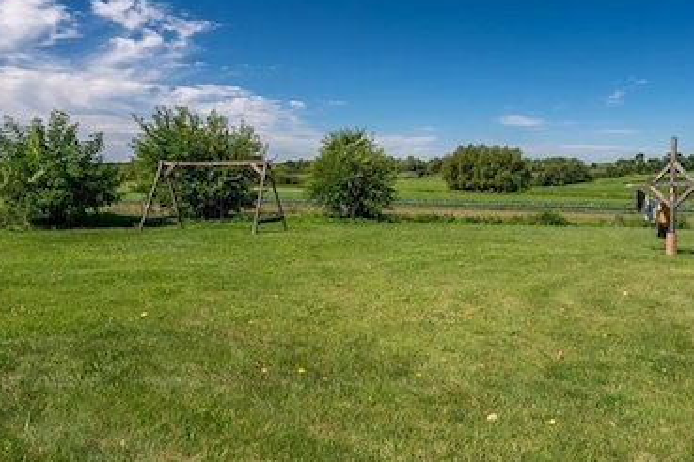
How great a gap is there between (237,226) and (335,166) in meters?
6.57

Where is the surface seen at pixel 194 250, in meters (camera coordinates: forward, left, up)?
(15.09, 3.82, -0.46)

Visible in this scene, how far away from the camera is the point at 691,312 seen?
8.14 m

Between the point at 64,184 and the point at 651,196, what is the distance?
18.9m

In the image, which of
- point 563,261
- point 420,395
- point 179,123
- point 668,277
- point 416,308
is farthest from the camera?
point 179,123

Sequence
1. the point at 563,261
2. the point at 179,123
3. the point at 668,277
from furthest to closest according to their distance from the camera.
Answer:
the point at 179,123
the point at 563,261
the point at 668,277

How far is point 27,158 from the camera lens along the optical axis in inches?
808

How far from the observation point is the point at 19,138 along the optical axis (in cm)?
2116

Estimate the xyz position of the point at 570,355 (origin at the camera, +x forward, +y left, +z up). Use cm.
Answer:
(632, -245, -135)

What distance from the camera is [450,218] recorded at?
28.3 metres

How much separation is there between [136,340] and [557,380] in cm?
456

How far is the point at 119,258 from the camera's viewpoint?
44.5ft

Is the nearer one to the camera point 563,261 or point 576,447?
point 576,447

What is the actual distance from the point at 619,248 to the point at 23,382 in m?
14.4

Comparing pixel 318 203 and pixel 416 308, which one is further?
pixel 318 203

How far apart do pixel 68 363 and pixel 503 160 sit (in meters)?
74.7

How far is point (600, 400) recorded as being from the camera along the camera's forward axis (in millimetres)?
5072

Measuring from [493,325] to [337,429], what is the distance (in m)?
3.57

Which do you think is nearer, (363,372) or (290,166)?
(363,372)

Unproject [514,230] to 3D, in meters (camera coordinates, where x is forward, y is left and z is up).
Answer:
(22.82, -6.71, 0.07)

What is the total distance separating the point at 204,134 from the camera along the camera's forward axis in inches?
1005

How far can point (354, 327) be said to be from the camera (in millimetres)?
7509

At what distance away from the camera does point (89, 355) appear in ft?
20.8
